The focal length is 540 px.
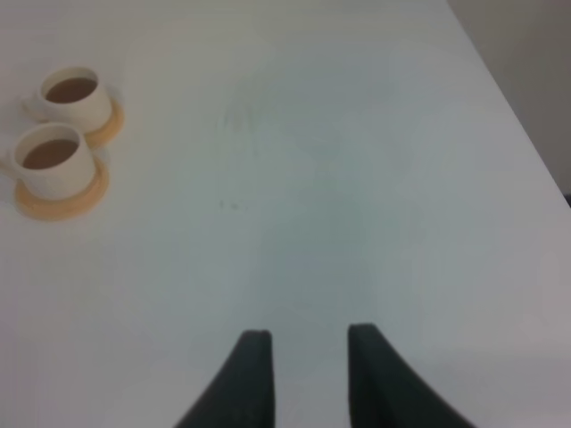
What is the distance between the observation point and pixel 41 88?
0.478 metres

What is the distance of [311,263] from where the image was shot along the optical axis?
42.6 cm

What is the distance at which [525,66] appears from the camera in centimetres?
85.4

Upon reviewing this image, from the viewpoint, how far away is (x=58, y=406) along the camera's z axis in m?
0.087

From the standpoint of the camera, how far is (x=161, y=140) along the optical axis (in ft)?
1.652

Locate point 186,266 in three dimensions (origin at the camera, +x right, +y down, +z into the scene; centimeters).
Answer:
(-7.9, 4.0, 42.2)

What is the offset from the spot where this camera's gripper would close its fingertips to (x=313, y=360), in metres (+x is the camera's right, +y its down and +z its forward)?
(0.016, 0.071, 0.257)

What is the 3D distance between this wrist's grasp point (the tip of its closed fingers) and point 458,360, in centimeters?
29.2

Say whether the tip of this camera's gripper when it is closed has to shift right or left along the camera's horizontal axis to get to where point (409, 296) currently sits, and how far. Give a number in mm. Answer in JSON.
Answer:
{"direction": "right", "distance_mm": 89}

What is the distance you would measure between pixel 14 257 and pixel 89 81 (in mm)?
176

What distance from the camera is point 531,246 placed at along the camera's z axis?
0.440 meters

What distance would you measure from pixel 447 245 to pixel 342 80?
0.219m

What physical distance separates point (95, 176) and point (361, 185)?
23.0 cm

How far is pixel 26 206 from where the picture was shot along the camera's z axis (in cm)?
44.7

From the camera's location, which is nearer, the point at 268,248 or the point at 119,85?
the point at 268,248

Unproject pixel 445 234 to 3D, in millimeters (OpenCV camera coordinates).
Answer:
(129, 16, 446)

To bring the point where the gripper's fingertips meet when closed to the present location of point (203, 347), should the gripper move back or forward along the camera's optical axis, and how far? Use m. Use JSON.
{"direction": "forward", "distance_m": 0.262}

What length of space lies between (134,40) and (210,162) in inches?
7.83

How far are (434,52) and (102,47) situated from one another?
35.7cm

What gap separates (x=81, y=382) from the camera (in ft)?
0.308

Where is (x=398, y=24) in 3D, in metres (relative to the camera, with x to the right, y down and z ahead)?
(0.127, -0.219, 0.629)

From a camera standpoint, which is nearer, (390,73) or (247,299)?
(247,299)

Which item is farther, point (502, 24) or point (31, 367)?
point (502, 24)

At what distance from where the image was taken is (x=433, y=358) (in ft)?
1.243

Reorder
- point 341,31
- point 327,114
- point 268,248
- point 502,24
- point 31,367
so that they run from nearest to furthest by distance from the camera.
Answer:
1. point 31,367
2. point 268,248
3. point 327,114
4. point 341,31
5. point 502,24

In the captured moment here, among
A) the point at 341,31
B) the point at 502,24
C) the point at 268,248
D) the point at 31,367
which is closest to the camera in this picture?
the point at 31,367

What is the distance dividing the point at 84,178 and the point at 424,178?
0.290 meters
